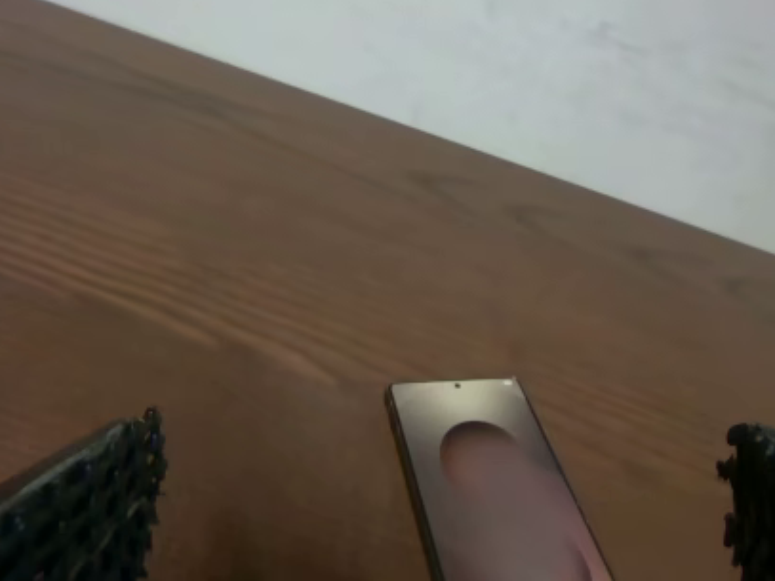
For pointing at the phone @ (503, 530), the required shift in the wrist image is down.
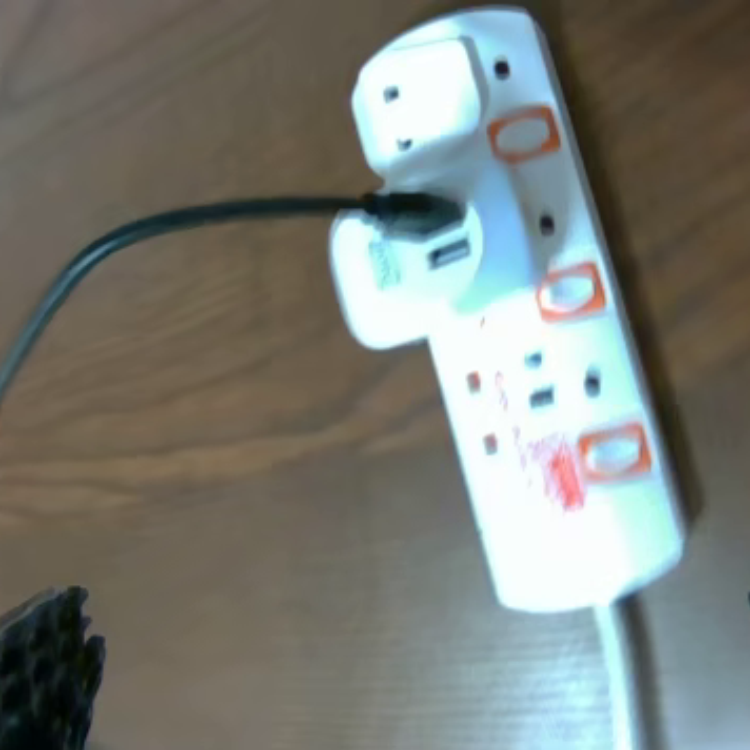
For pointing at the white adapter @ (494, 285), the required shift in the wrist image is up.
